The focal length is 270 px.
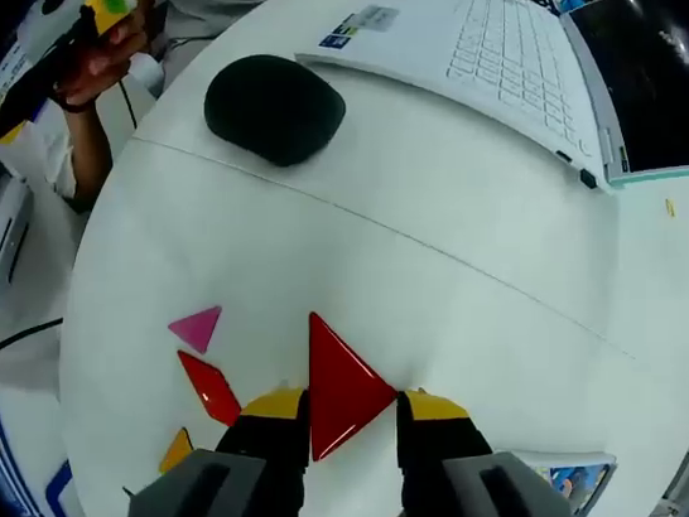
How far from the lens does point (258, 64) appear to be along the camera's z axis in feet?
0.39

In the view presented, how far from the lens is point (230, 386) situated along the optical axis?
0.403 feet

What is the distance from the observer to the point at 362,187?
0.456 feet

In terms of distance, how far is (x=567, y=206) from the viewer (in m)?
0.14

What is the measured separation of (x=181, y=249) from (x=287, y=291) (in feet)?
0.24

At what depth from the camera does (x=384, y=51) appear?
0.14m

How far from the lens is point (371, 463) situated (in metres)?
0.11

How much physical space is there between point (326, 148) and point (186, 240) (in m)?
0.10

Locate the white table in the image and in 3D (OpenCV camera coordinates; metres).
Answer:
(449,290), at (0.054, 0.016, 0.129)

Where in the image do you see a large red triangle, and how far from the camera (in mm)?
(342, 385), 122 mm

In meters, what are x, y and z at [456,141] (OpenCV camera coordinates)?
(0.068, -0.073, 0.143)

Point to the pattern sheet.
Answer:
(563, 482)

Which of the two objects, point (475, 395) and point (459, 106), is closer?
point (475, 395)

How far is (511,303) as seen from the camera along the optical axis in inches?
4.97

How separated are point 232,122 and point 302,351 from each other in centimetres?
12.9

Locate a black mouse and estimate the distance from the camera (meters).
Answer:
(275, 107), 0.121 meters

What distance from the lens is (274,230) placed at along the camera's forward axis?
13.7 cm

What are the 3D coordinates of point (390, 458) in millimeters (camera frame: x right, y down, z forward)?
(24, 108, 113)

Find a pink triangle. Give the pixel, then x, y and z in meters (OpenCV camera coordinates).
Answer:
(197, 328), at (-0.082, 0.038, 0.129)

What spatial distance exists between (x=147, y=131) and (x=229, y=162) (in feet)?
0.34

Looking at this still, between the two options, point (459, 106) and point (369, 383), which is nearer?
point (369, 383)

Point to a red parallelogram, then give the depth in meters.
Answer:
(210, 387), 0.122 meters
